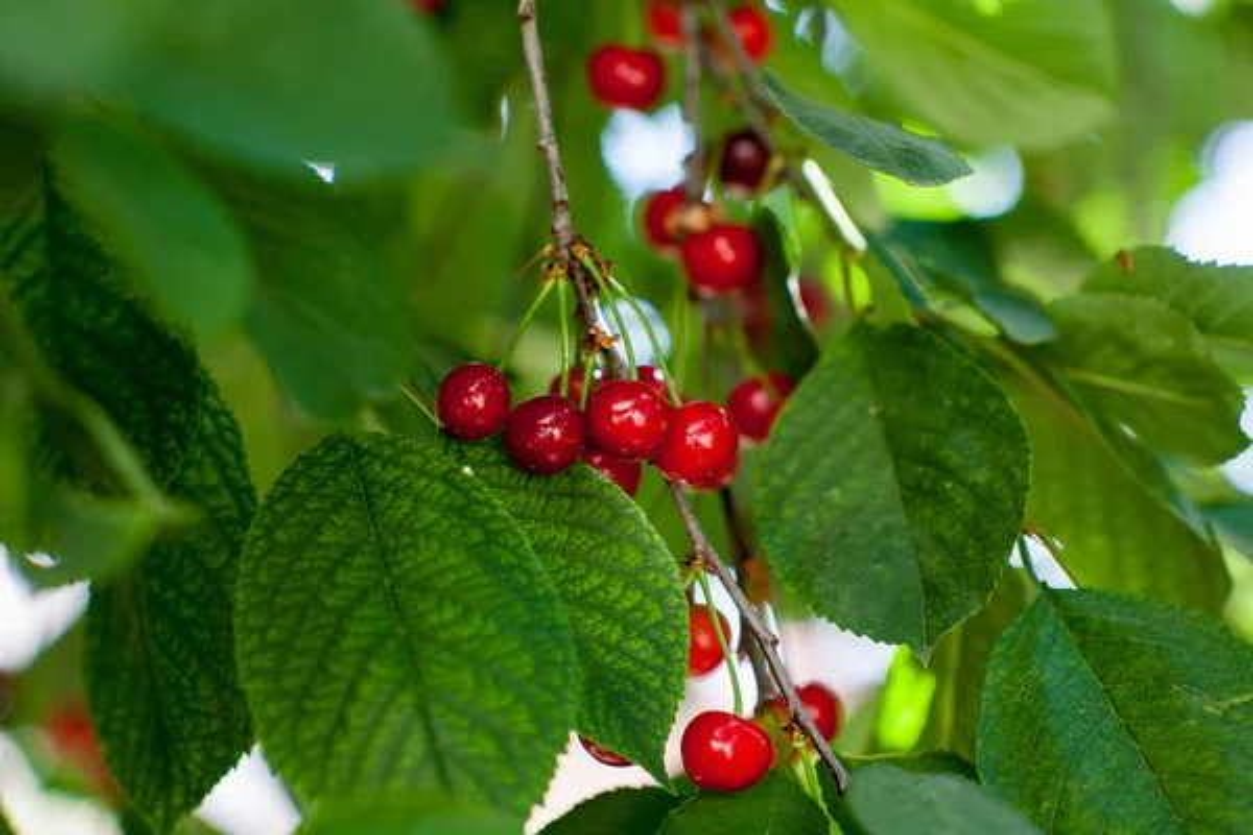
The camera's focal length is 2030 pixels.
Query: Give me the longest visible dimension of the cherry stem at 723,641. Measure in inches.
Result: 1.2 in.
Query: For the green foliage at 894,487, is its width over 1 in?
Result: Yes.
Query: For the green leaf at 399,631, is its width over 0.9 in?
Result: Yes.
